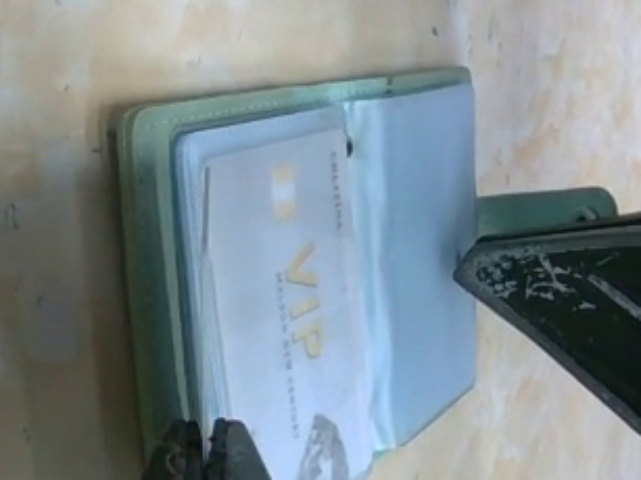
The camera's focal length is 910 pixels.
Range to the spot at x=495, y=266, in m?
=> 0.261 m.
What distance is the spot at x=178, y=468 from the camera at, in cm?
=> 11.5 cm.
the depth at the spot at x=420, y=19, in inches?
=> 10.7 in.
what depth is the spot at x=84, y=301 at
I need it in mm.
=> 161 mm.
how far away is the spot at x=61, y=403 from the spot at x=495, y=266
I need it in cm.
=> 14.3 cm.
